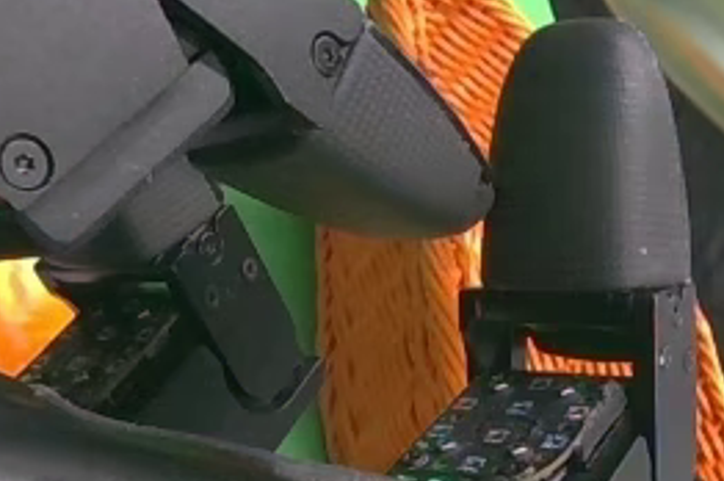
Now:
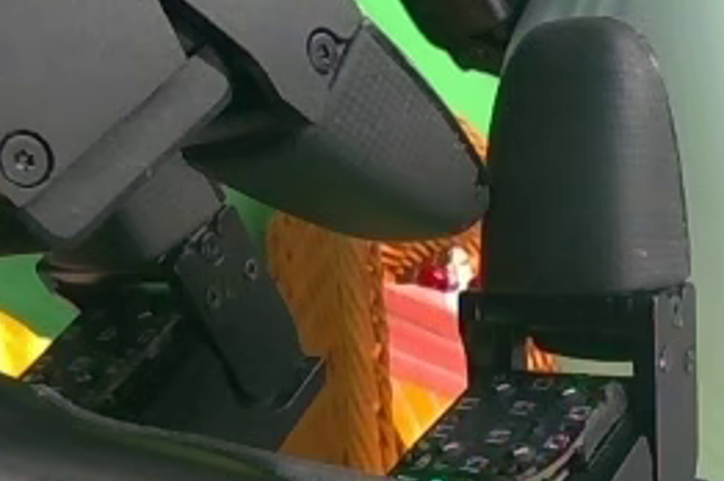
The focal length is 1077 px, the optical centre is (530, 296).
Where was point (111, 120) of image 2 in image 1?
on the gripper
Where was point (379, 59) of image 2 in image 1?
on the gripper
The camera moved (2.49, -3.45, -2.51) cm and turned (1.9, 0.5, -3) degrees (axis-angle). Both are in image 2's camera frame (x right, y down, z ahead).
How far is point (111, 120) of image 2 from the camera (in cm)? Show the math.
Match in image 1: it moves with the camera, so can't triangulate
Depth ≈ 7.5 cm
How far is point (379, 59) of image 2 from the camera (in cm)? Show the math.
Match in image 1: it moves with the camera, so can't triangulate
Depth ≈ 10.0 cm
